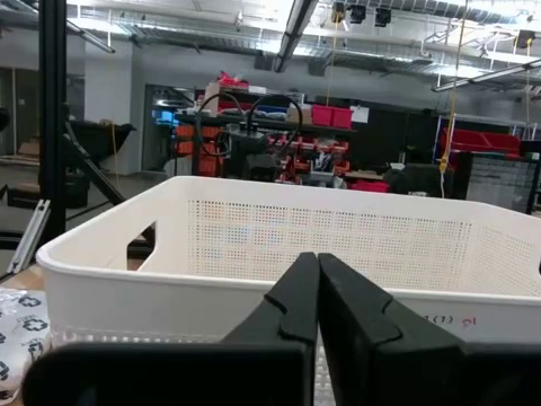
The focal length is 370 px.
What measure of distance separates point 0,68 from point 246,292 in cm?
592.9

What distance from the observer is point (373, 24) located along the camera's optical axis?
3940 millimetres

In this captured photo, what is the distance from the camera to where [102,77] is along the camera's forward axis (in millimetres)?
4982

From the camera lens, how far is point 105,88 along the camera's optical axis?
4.999m

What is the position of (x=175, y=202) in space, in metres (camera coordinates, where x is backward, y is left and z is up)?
(-0.357, 0.093, 0.000)

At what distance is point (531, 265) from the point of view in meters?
0.333

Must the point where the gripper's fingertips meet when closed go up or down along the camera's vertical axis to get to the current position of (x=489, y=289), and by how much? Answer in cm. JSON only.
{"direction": "down", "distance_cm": 7.3}

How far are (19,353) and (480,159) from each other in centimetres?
248.2

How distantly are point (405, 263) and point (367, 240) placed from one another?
52 millimetres

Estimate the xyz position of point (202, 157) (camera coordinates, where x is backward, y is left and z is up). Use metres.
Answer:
(-2.479, 0.462, 0.309)

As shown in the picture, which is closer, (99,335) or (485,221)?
(99,335)

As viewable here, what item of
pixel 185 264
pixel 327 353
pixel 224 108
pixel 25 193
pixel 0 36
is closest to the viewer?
pixel 327 353

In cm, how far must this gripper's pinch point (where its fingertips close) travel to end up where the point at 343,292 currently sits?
3.4

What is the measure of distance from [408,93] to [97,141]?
13.578ft

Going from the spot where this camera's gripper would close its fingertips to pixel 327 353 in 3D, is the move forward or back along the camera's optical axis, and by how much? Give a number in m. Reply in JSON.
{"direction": "back", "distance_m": 0.021}

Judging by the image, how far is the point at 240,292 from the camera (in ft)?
0.422

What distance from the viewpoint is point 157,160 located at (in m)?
5.098

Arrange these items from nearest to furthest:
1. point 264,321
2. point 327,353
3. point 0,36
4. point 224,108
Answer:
point 264,321
point 327,353
point 224,108
point 0,36

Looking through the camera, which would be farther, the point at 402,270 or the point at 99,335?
the point at 402,270

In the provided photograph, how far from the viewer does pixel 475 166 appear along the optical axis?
224.8 cm

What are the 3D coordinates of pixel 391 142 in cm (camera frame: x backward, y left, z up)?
(-403.3, -136.1, 67.6)

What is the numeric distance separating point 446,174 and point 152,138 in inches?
154.86

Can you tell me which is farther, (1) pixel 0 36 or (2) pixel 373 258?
(1) pixel 0 36

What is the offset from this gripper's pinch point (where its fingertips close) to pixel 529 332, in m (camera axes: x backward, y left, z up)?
(-0.028, -0.087, -0.031)

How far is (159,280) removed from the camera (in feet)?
0.417

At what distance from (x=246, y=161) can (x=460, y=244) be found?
0.363 m

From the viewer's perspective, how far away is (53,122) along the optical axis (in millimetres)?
670
